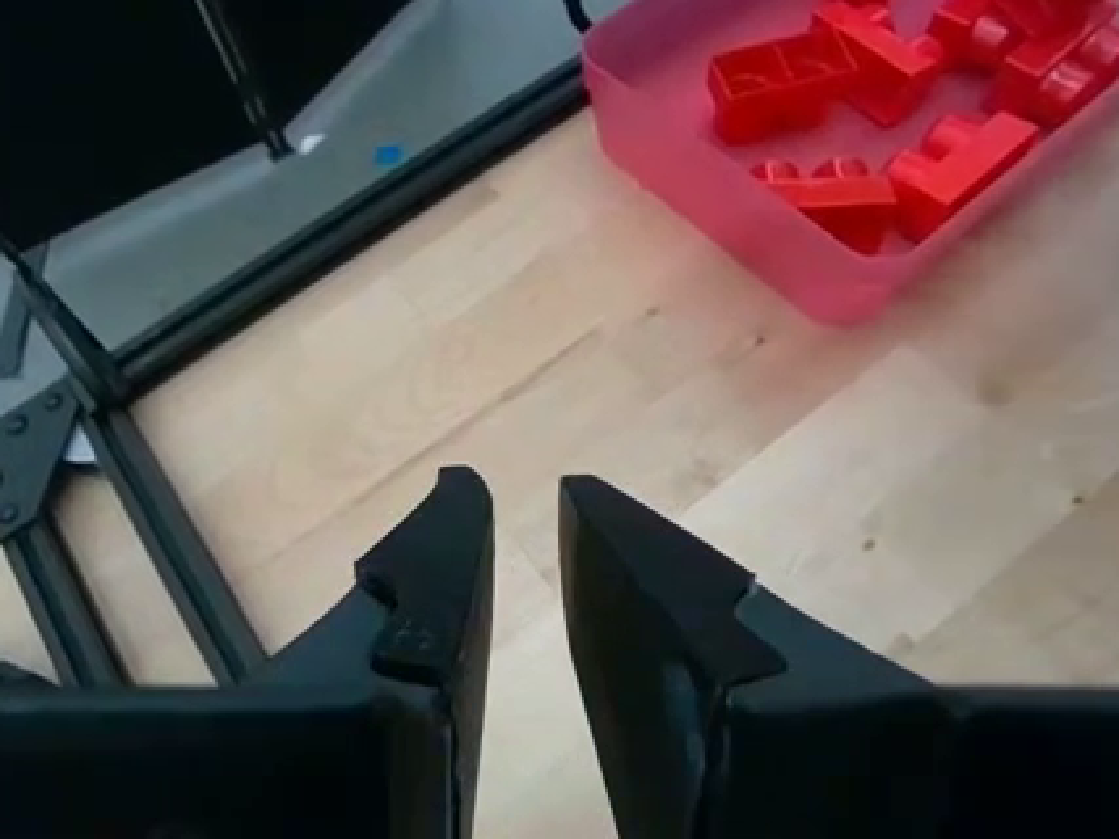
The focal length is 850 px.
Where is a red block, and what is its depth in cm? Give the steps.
Position in the image: (897, 64)
Edge pixels: (846, 96), (890, 21)
Size in the image = sqrt((890 - 846)^2 + (96 - 21)^2) = 87 px
Actual size: about 4.5 cm
Distance = focal length * actual size / size in the image = 850 * 4.5 / 87 = 44.0 cm
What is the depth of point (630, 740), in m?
0.08
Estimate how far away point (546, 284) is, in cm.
43.5
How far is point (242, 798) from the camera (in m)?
0.04
